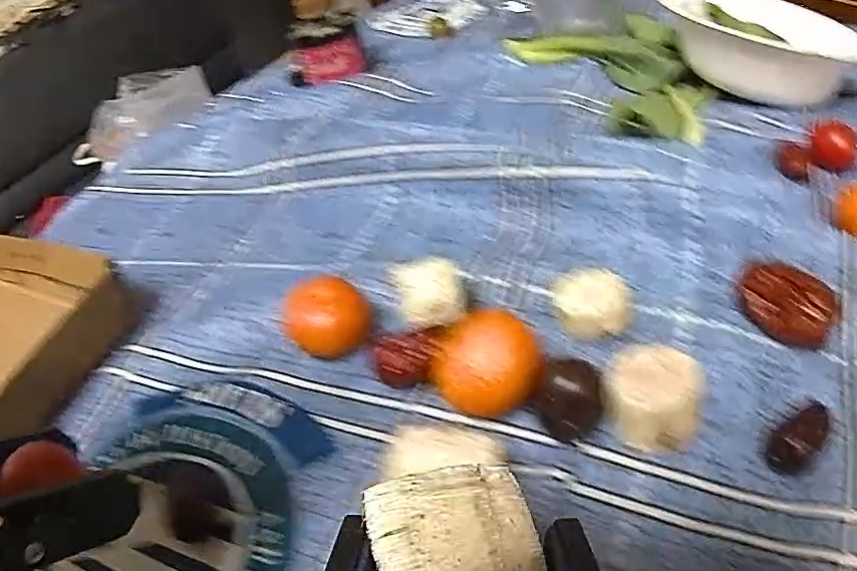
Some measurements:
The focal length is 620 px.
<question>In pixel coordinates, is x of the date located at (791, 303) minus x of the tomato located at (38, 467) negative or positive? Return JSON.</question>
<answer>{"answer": "positive"}</answer>
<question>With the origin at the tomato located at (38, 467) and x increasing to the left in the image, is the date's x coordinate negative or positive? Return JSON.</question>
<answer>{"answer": "negative"}</answer>
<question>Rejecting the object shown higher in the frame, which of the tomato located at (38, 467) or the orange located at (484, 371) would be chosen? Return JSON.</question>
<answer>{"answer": "the tomato"}</answer>
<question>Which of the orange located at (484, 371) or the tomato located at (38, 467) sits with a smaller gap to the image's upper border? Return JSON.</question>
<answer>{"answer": "the orange"}</answer>
